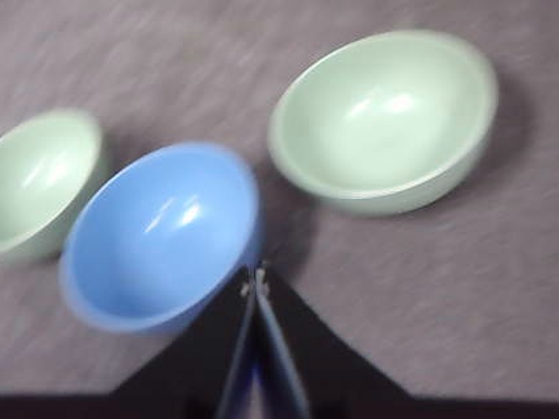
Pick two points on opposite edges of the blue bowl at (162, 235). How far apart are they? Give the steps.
True span ≈ 13.9 cm
Edges: (76, 314), (247, 166)
Span in pixels = √((247 − 76)² + (314 − 166)²) = 226 px
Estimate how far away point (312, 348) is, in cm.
9.3
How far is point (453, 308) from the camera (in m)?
0.326
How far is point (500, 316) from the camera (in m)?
0.314
